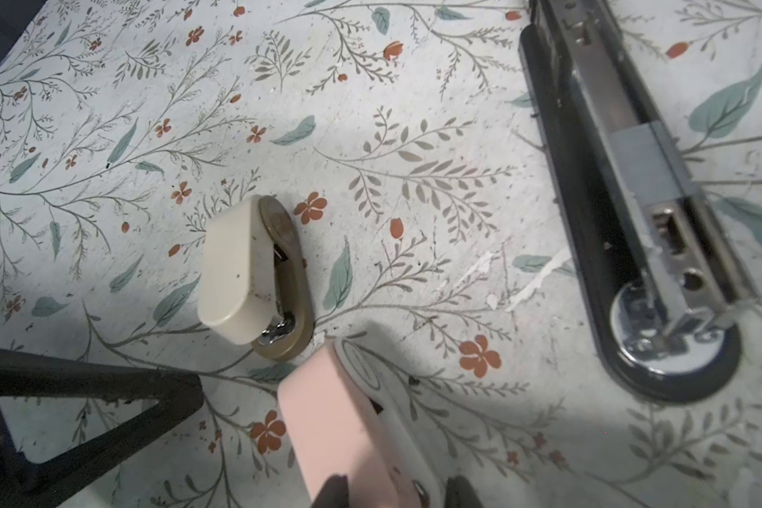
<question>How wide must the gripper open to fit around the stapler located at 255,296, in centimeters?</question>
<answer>Approx. 4.1 centimeters</answer>
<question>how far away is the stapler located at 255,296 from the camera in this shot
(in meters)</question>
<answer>Approx. 0.134 meters</answer>
